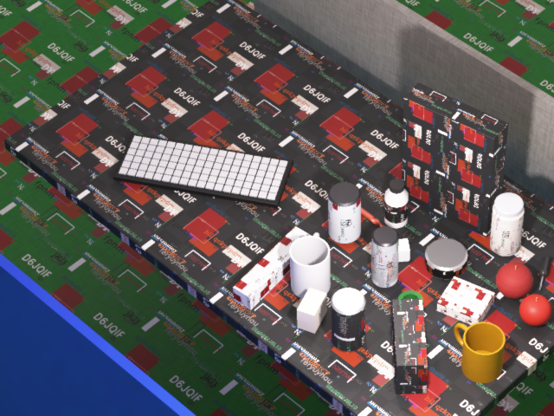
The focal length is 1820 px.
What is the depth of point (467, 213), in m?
3.678
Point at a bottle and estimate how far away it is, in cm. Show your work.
Position in the image: (396, 204)
Edges: (384, 203), (407, 203)
Span in the image = 407 - 384 = 23 px
Real span ~ 4.5 cm
Distance from the camera = focal length * real span / span in the image = 1820 * 4.5 / 23 = 356.1 cm
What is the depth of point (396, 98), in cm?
413.5
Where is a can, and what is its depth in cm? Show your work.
Position in the image: (384, 256)
Edges: (371, 256), (397, 256)
Span in the image = 397 - 371 = 26 px
Real span ~ 5.1 cm
Distance from the camera = focal length * real span / span in the image = 1820 * 5.1 / 26 = 357.0 cm
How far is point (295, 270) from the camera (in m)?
3.549
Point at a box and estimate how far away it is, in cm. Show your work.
Position in the image: (453, 158)
Edges: (403, 137), (502, 182)
Span in the image = sqrt((502 - 403)**2 + (182 - 137)**2) = 109 px
Real span ~ 21.7 cm
Distance from the camera = focal length * real span / span in the image = 1820 * 21.7 / 109 = 362.3 cm
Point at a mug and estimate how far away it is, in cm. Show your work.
Position in the image: (310, 265)
Edges: (290, 266), (329, 264)
Span in the image = sqrt((329 - 290)**2 + (266 - 264)**2) = 39 px
Real span ~ 7.6 cm
Distance from the camera = focal length * real span / span in the image = 1820 * 7.6 / 39 = 354.7 cm
